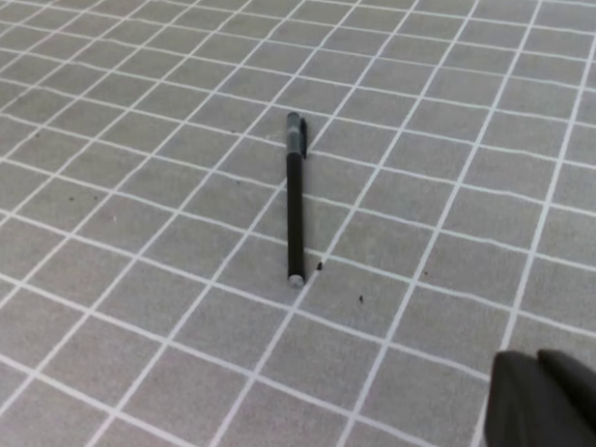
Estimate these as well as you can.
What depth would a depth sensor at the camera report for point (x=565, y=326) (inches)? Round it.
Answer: 10 inches.
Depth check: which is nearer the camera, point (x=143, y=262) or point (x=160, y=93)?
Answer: Point (x=143, y=262).
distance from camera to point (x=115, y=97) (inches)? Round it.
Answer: 17 inches.
